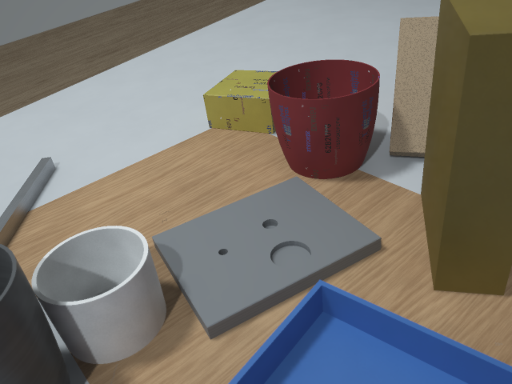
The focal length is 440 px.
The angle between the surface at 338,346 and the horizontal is 0°.
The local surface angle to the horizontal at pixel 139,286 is 90°.
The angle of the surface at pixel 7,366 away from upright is 2°.
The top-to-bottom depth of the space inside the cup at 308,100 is 7 cm.
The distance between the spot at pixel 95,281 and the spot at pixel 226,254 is 8 cm.
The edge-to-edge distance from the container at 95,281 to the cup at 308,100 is 15 cm.
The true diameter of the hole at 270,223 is 1 cm.
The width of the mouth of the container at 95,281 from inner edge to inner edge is 6 cm.
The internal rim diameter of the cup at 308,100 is 9 cm.
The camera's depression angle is 33°.
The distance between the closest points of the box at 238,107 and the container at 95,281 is 22 cm.
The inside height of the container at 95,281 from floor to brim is 5 cm.
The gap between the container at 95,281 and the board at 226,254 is 1 cm.
